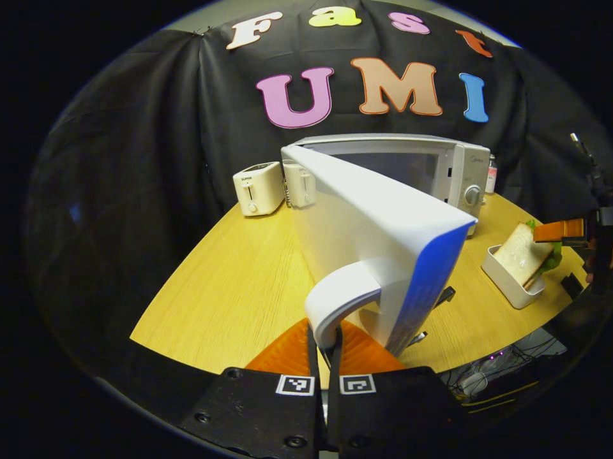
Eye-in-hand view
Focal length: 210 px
camera range to the point at [445, 354] (centimeters): 17.5
camera range to the point at [216, 257] (centimeters): 48.2
camera range to the point at [230, 109] (centimeters): 68.6
camera range to the point at [208, 211] (centimeters): 87.0
camera range to the point at [208, 371] (centimeters): 20.1
camera range to the point at [196, 259] (centimeters): 48.6
3D dist the point at [445, 354] to the point at [208, 371] (centimeters): 33.9
